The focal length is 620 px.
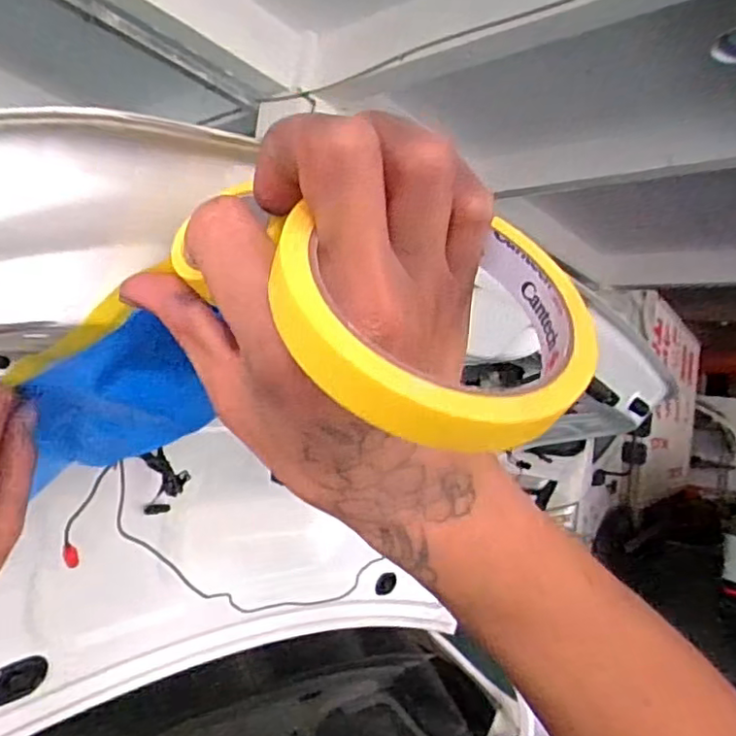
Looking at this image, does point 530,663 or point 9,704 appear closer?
point 530,663

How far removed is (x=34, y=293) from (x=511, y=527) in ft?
0.671

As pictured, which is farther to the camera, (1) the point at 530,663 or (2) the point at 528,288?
(1) the point at 530,663

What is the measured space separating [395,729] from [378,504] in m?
1.099

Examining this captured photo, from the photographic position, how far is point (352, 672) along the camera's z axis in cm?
115.8

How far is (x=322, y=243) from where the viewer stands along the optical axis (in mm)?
170

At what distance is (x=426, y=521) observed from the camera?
0.726ft

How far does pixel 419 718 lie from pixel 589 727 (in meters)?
1.011

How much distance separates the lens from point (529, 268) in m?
0.201

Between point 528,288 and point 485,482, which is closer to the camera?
point 528,288

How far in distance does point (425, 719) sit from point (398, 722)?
0.164 feet

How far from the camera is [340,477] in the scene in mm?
206

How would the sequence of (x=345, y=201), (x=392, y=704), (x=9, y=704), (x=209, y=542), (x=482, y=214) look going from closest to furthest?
(x=345, y=201)
(x=482, y=214)
(x=9, y=704)
(x=209, y=542)
(x=392, y=704)

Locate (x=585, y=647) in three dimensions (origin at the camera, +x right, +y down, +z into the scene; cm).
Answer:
(8.6, 11.0, 24.6)

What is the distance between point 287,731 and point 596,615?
1.047m

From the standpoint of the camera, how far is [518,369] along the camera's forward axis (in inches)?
25.77

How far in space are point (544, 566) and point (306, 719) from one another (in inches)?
41.58

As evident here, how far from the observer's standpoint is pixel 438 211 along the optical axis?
0.573ft

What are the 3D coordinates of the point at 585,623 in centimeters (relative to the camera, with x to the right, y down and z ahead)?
(8.6, 10.1, 24.6)

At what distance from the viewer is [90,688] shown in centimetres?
62.1

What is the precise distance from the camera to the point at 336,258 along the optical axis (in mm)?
170

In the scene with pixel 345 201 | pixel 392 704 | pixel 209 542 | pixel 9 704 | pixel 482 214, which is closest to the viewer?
pixel 345 201

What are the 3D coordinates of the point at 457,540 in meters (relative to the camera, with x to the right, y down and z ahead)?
(0.033, 0.063, 0.227)
